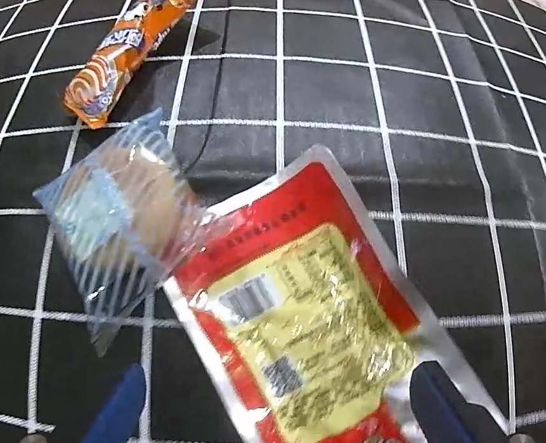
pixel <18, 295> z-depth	137 mm.
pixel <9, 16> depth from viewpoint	217 mm.
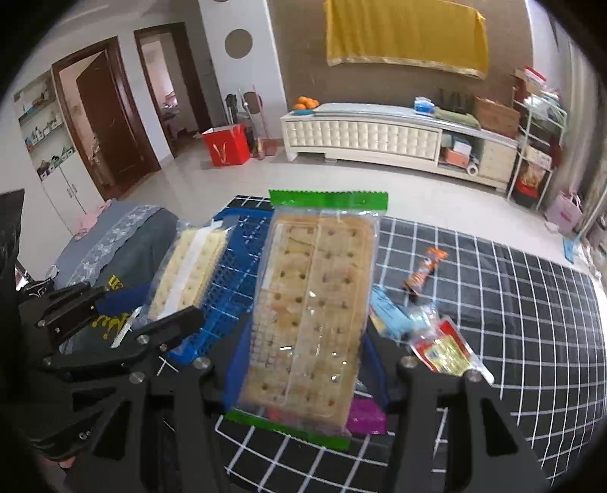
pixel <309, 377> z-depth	95 mm.
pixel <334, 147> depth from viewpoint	1560 mm.
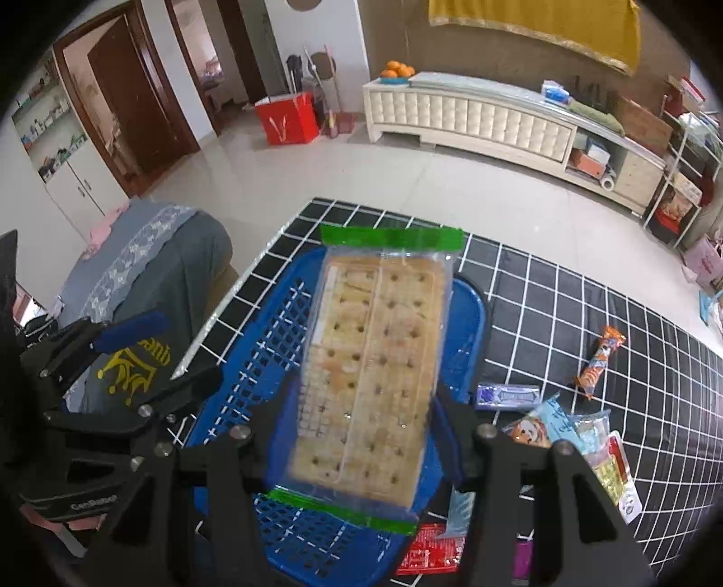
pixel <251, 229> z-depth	1199 mm.
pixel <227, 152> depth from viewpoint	1845 mm.
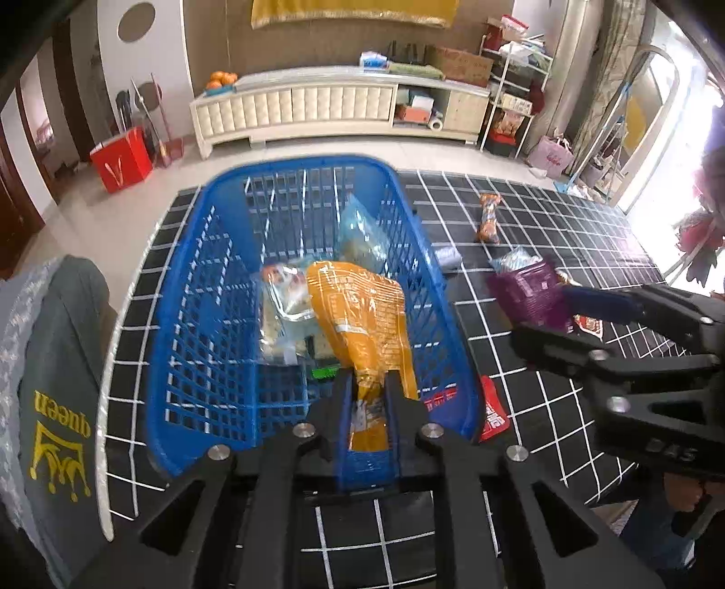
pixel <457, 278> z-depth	335 mm.
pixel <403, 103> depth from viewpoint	1297 mm.
